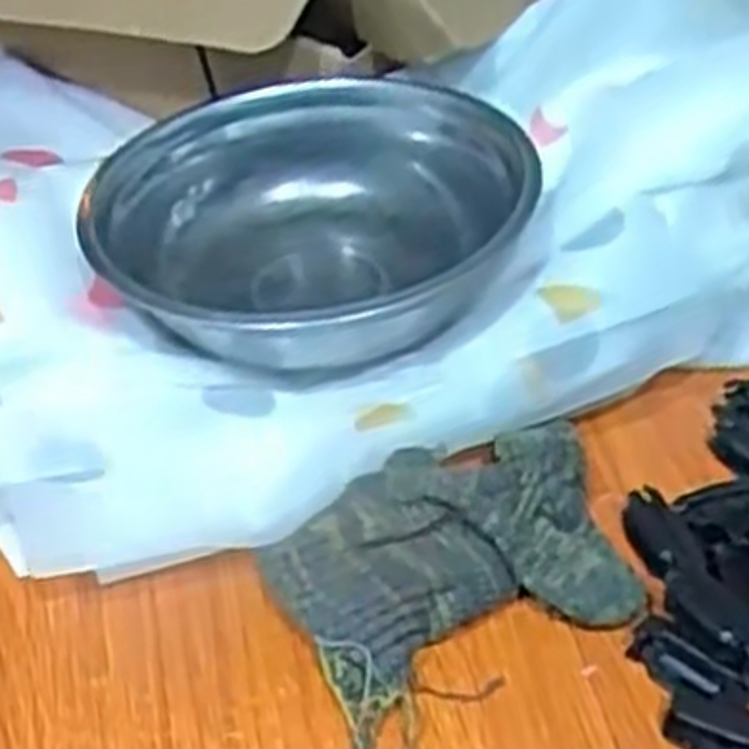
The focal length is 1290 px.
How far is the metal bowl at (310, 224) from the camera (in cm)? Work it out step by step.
Endpoints: (77, 207), (537, 207)
Physical span ≈ 22.4 cm
Apparent span = 537 − 77 = 460 px
Distance = focal length × physical span / apparent span = 1290 × 22.4 / 460 = 62.8 cm
